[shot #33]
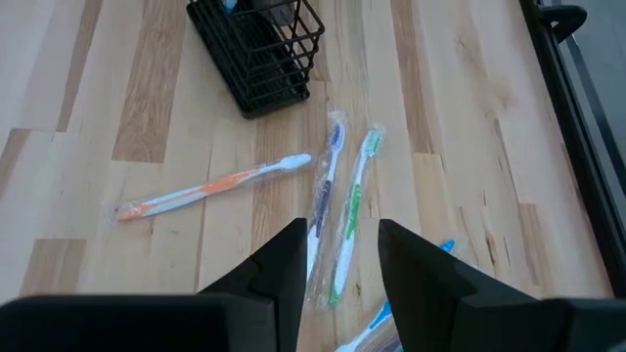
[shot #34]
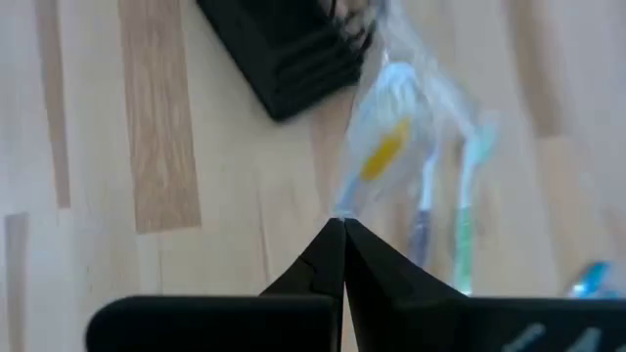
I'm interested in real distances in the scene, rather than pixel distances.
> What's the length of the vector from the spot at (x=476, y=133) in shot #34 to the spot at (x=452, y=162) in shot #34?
3.0 centimeters
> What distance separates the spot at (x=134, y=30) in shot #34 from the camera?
24.2 centimeters
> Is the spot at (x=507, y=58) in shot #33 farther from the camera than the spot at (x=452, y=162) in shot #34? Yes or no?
yes
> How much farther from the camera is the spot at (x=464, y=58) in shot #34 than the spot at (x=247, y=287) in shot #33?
19.6 centimeters
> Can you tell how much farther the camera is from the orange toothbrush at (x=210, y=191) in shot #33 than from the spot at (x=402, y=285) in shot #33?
21.6 centimeters
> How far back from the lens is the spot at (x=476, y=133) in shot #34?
24.6 centimeters
